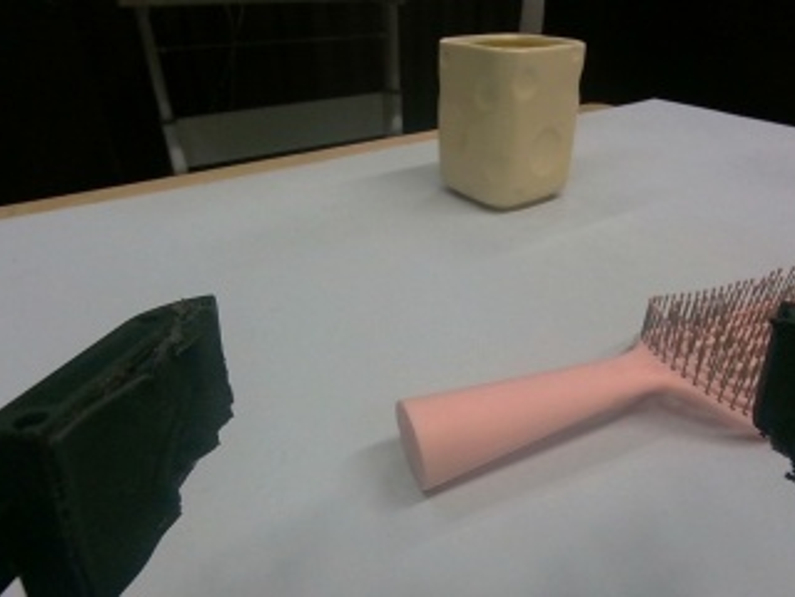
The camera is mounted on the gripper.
(1) Does the cup measure under 2 in across? (Y/N)
Solution: N.
(2) relative to the cup, is the hairbrush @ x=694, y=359 down or up in the photo
Solution: down
(3) Vertical direction only, in the image: which way is the cup from the pink handle, up or down?
Solution: up
(4) Compared with the cup, is the hairbrush further right or left in the photo?
Solution: right
(5) To reach the pink handle, does the hairbrush need to go left or right, judging by the image?
Solution: left
(6) Answer farther or closer: relative to the camera, which way must the cup move to reach the hairbrush?
Solution: closer
(7) For the pink handle to reach the cup, which depth direction relative to the camera is needed: farther or closer?
Solution: farther
